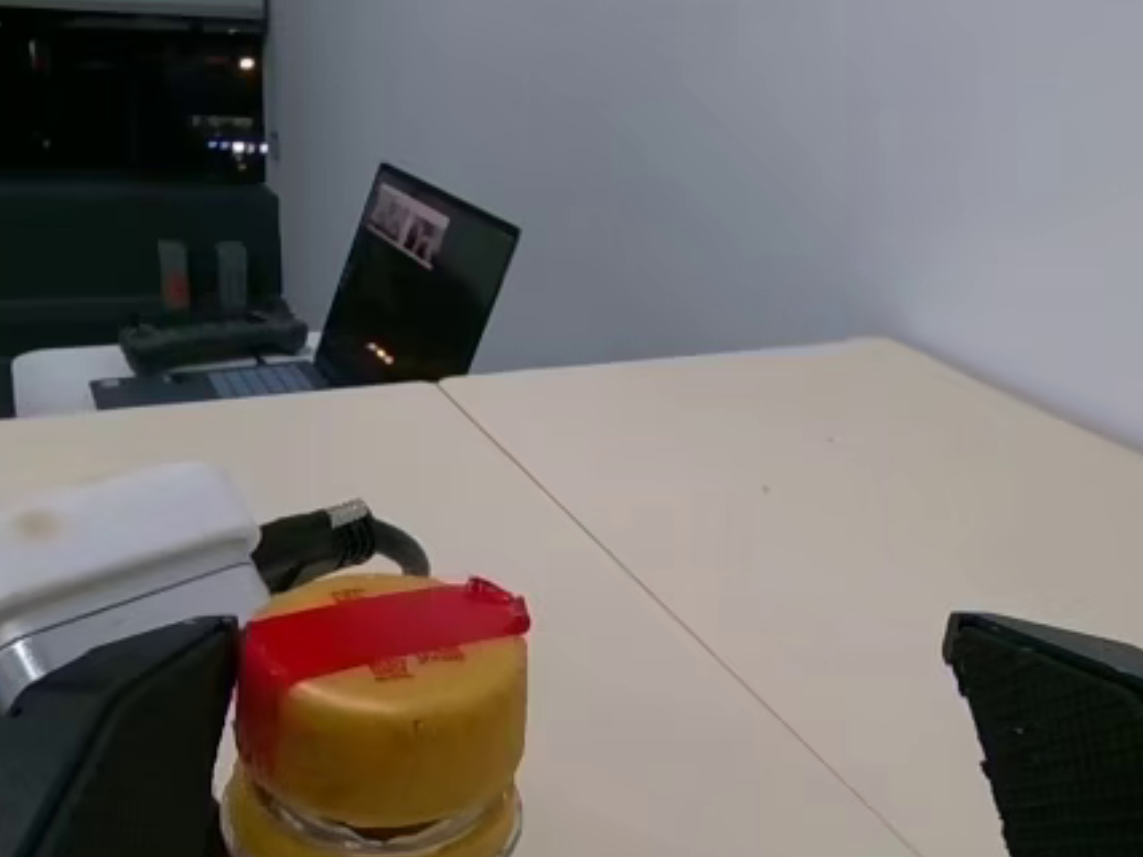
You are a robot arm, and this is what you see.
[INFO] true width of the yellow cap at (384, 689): 0.027 m
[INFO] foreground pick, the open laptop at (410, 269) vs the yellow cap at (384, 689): The yellow cap
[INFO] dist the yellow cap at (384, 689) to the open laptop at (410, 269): 0.887 m
